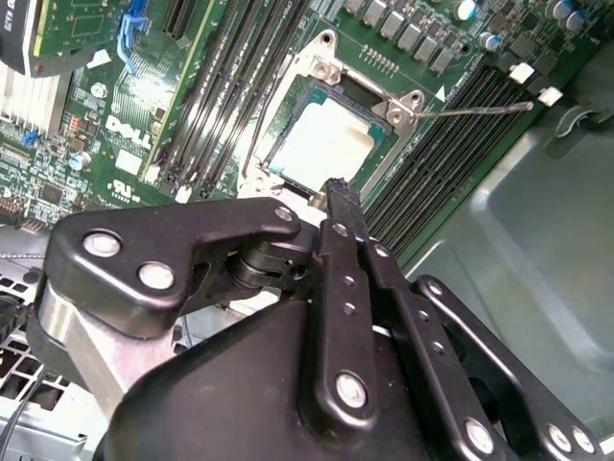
the point at (306,405) or the point at (287,133) nearer to camera The point at (306,405) is nearer.
Find the depth of the point at (276,140). Its depth is about 213 millimeters.
Could you estimate how far the point at (63,382) is from the camera? 243 millimeters.
Compute the depth of the point at (331,32) in camera coordinates. Roughly 184 millimeters from the viewpoint.
When you look at this picture and think about how far things are from the camera, which would you say is nearer, the point at (136,201) or the point at (219,270)? the point at (219,270)
Kindly provide the distance between the point at (306,405) and the point at (219,270). About 53 millimeters, straight-line.
What's the distance between the point at (287,133) and the point at (63,382)? Best guess: 214 millimeters.
